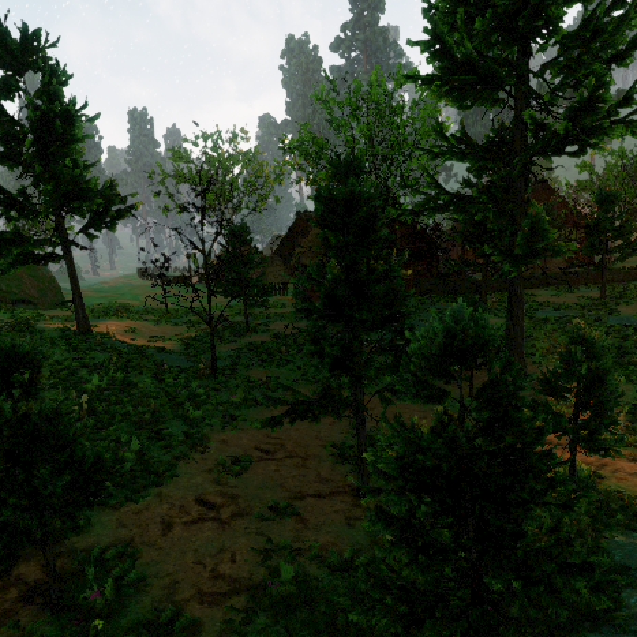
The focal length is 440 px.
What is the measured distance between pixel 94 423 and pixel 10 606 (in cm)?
538

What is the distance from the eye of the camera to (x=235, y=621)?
5192 mm

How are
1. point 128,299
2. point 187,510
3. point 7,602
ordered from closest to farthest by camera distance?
point 7,602 → point 187,510 → point 128,299

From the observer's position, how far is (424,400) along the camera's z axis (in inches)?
141

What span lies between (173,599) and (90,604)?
41.3 inches

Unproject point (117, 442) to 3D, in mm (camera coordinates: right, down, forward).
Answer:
(-4766, 2958, 9852)

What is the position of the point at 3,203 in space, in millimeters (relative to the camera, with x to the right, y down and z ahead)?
(-12099, -4346, 15977)

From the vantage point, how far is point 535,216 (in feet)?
44.9

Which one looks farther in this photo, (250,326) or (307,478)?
(250,326)

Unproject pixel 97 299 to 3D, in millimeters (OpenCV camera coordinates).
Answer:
(-21158, -1716, 40095)

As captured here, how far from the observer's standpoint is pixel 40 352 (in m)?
5.22

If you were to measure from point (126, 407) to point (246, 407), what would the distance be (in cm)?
374

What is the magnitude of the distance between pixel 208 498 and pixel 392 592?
5.34 meters

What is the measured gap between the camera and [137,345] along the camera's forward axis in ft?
64.2

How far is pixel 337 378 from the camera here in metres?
8.09

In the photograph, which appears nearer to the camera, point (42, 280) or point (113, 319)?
point (113, 319)

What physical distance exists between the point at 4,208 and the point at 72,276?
3428mm

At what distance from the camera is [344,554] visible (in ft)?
22.0

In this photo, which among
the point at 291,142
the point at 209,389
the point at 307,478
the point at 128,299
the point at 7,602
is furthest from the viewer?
the point at 128,299

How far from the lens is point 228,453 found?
35.4 feet

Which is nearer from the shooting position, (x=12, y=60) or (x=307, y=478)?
(x=307, y=478)

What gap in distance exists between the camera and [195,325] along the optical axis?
26.8 meters

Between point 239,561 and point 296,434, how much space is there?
5.88 meters
